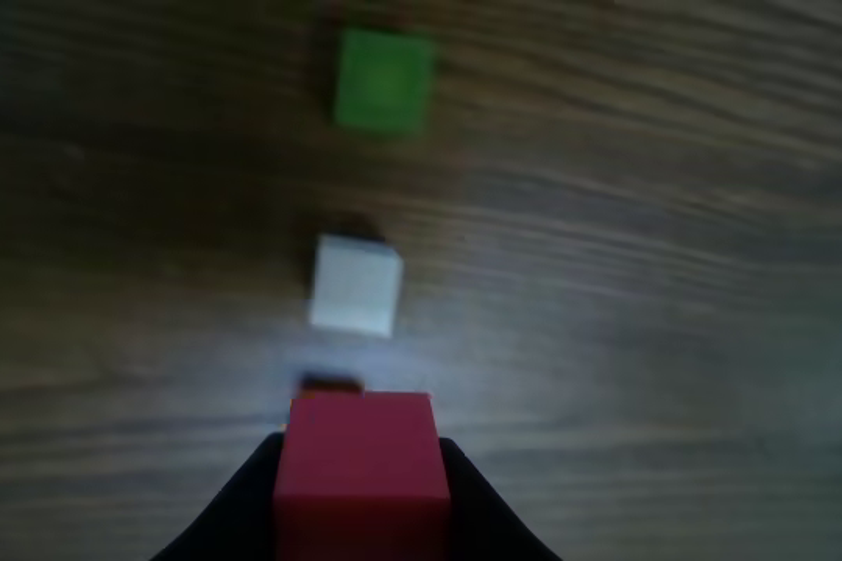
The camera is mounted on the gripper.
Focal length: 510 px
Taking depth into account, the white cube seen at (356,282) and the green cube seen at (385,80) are 61 millimetres apart.
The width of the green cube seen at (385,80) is 26 millimetres.
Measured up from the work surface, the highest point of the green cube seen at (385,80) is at 28 millimetres.
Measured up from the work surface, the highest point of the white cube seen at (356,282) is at 25 millimetres.
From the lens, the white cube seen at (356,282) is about 161 millimetres away.
